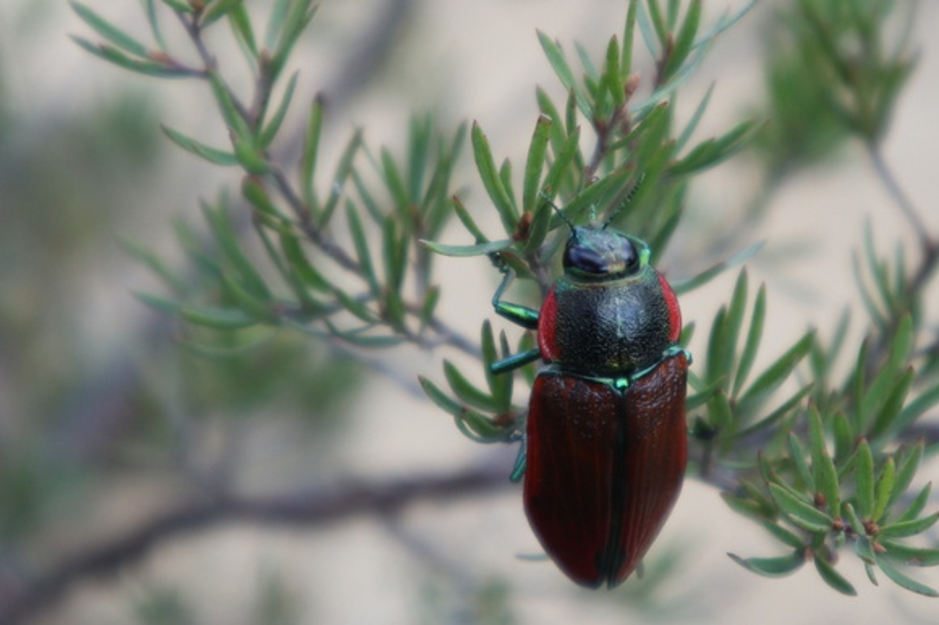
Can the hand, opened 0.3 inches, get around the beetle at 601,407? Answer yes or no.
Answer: no
